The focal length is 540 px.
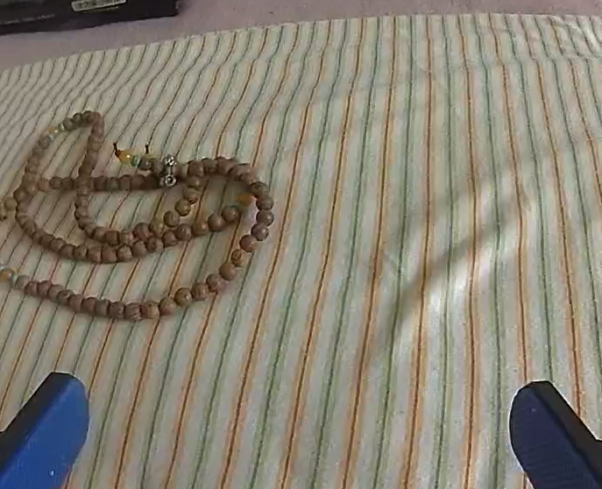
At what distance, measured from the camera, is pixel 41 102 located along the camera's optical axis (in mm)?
292

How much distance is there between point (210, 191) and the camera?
22.2cm

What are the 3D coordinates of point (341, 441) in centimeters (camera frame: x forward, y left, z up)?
(15.5, -1.2, -5.9)

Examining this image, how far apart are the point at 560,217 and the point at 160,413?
16.1cm

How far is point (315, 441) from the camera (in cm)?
15.7

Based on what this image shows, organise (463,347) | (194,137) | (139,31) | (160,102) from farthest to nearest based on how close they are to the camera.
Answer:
(139,31), (160,102), (194,137), (463,347)

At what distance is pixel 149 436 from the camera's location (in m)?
0.164

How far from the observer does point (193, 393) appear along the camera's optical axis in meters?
0.171

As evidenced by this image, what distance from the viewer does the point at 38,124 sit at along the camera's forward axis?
277 mm

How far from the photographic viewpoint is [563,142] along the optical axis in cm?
21.1

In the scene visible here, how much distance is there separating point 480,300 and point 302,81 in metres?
0.145

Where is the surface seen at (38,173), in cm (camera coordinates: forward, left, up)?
(25.0, 13.4, 3.5)

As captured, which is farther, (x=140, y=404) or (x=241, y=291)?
(x=241, y=291)

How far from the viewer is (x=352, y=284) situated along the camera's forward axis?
7.38 inches

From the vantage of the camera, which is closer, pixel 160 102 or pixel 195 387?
pixel 195 387

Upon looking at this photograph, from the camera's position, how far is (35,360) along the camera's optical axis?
0.186m

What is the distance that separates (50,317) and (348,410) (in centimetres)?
12.1

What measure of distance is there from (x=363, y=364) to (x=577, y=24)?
9.34 inches

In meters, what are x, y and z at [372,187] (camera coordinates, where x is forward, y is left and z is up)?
(0.212, -0.029, 0.022)

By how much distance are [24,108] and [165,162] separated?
138 millimetres

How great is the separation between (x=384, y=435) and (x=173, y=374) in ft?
0.236

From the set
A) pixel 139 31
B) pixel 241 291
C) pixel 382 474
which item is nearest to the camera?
pixel 382 474

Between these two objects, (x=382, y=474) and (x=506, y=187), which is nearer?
(x=382, y=474)
